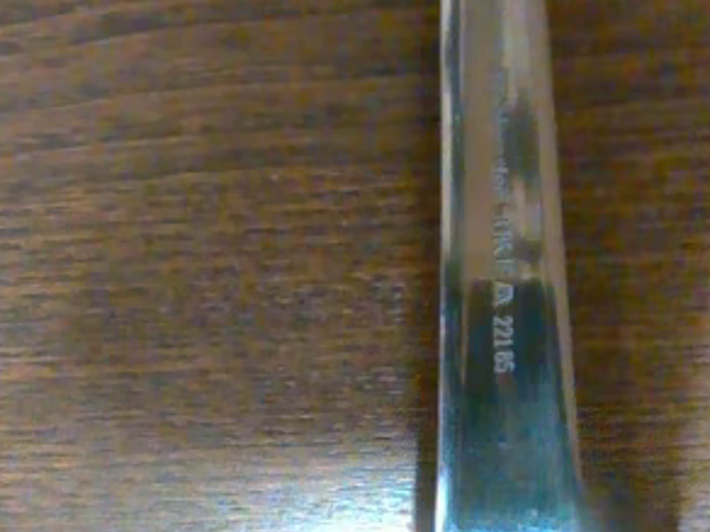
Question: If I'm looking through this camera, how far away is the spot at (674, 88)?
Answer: About 8.7 cm

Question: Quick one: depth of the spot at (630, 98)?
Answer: About 8.7 cm

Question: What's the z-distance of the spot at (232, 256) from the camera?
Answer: About 8.6 cm

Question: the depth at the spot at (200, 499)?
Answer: About 9.2 cm

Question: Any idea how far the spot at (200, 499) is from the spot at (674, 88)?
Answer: About 6.9 cm

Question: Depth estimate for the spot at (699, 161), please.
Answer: About 8.9 cm

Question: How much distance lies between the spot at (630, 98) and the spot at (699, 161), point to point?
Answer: About 1.0 cm

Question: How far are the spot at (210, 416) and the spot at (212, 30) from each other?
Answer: About 4.3 cm

